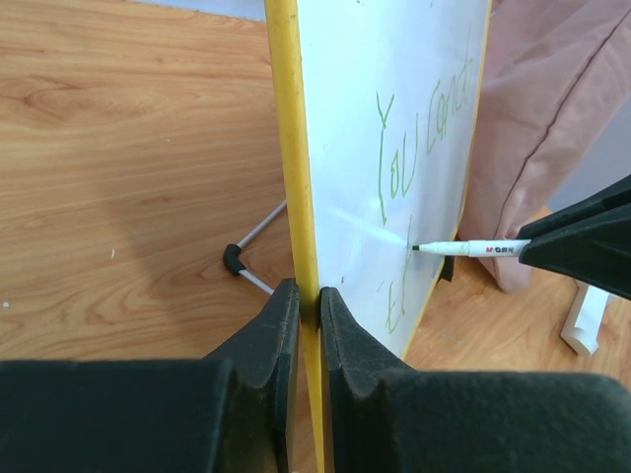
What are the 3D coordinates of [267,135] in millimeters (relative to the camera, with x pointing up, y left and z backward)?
(101, 48, -428)

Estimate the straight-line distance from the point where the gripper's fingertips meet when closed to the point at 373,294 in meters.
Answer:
0.061

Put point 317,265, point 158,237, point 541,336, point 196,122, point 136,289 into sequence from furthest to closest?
point 541,336 > point 196,122 > point 158,237 > point 136,289 > point 317,265

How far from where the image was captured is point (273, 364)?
7.7 cm

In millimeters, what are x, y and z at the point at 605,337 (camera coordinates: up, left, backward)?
(-130, -372, -541)

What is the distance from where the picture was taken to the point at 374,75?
0.492 ft

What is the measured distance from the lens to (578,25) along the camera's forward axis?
14.88 inches

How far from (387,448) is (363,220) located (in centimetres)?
13.8

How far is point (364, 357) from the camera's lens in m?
0.083

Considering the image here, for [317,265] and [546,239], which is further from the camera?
[546,239]

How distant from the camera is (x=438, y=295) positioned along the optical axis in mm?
415

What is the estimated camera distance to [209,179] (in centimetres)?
35.0

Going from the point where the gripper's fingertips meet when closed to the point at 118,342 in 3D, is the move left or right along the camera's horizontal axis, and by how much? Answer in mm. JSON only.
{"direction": "left", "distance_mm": 109}

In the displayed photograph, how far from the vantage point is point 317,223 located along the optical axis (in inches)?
5.10

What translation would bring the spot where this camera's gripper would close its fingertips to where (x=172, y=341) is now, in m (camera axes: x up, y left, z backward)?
(-0.043, 0.084, -0.104)

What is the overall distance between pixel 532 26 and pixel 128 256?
0.437m

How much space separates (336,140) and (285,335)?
0.064 metres

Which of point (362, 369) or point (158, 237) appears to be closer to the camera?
point (362, 369)

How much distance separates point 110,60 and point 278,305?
1.178ft

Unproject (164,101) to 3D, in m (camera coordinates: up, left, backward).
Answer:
(0.121, 0.136, -0.381)

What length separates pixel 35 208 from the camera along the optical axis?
25.9cm

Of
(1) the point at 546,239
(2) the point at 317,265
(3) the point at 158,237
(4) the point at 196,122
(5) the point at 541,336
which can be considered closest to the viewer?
(2) the point at 317,265

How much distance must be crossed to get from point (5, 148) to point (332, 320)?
277 mm

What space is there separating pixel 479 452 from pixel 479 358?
1.305 feet

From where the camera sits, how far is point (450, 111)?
11.37 inches

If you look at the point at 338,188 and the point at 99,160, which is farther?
the point at 99,160

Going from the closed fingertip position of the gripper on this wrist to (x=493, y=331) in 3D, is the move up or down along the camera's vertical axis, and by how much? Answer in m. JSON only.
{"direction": "down", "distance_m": 0.075}
